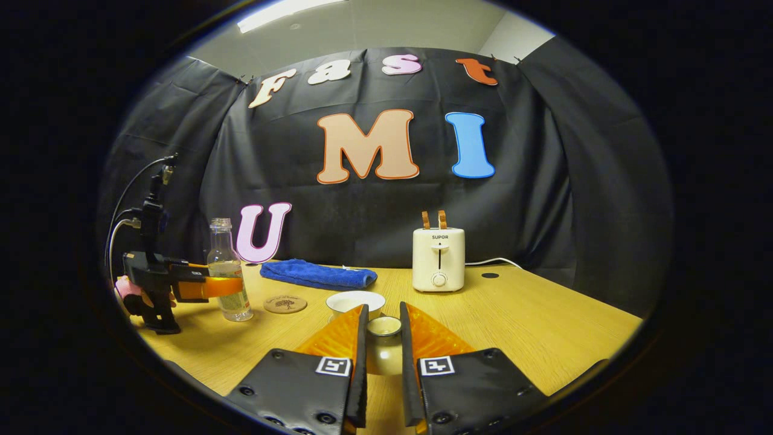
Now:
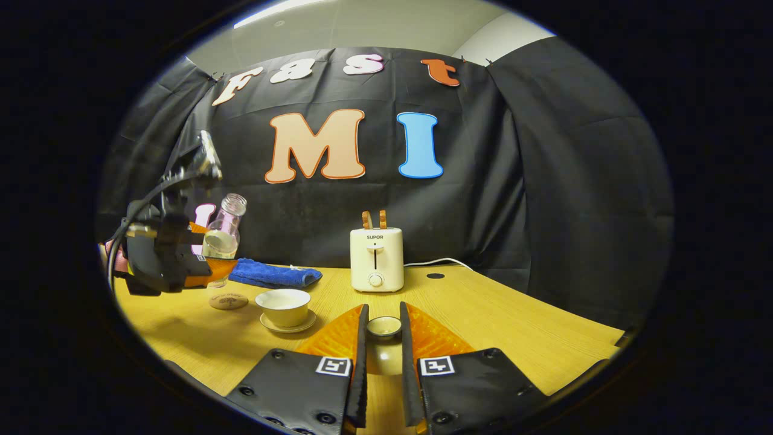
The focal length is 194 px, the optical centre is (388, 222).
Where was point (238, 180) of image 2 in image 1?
[286, 181]
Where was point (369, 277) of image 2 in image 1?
[433, 277]
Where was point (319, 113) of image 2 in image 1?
[366, 113]
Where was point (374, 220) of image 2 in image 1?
[433, 220]
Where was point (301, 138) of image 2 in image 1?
[352, 139]
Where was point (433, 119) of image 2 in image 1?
[480, 119]
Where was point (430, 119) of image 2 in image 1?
[477, 118]
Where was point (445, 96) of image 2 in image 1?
[488, 96]
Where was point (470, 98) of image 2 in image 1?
[510, 97]
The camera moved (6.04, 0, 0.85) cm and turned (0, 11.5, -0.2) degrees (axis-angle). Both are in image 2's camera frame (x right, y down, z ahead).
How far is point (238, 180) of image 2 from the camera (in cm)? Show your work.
In image 1: (286, 181)
Lens distortion: too large to triangulate
Depth ≈ 62.3 cm
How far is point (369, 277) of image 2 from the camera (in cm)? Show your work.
In image 1: (433, 277)
Lens distortion: too large to triangulate
Depth ≈ 43.6 cm
